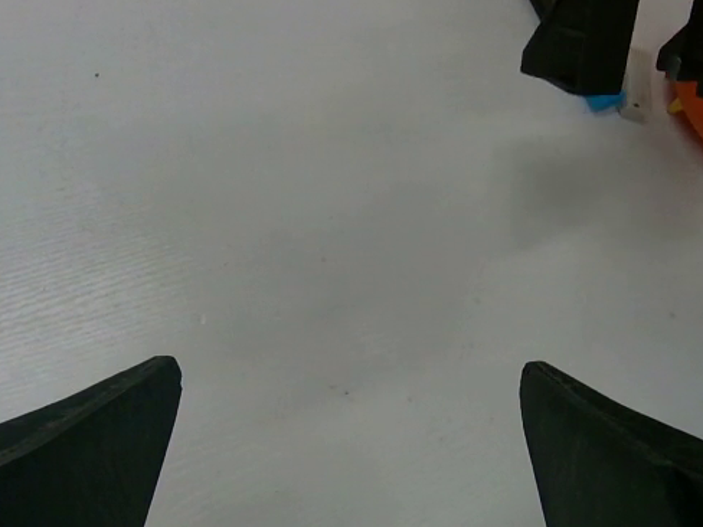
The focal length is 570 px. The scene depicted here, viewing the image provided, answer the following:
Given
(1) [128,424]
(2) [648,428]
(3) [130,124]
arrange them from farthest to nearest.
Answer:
(3) [130,124], (1) [128,424], (2) [648,428]

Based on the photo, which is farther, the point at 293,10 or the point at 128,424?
the point at 293,10

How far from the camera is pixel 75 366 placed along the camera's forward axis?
0.263 m

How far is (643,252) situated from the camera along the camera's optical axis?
0.369m

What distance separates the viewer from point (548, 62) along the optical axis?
27.1cm

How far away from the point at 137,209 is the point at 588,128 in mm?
298

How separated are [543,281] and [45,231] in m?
0.276

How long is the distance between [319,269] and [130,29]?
0.568 ft

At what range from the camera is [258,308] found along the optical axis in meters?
0.293

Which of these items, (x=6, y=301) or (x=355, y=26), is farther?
(x=355, y=26)

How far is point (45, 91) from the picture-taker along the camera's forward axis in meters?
0.303

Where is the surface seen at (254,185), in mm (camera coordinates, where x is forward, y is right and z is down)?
(315, -53, -43)

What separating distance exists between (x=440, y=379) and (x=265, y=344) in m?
0.097

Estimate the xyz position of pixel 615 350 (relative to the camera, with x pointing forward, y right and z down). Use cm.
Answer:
(34.0, 16.4, 5.4)

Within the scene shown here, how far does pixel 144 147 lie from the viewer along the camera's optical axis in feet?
1.006

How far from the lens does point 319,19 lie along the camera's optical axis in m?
0.363

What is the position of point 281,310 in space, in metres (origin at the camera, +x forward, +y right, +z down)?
(0.296, -0.036, 0.025)

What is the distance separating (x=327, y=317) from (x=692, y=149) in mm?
308

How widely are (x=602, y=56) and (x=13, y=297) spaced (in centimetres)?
28.1

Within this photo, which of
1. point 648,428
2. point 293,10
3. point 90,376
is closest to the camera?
point 648,428

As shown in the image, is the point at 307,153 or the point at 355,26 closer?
the point at 307,153

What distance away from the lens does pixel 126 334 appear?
27.3 centimetres

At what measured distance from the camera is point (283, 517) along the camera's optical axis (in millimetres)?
263
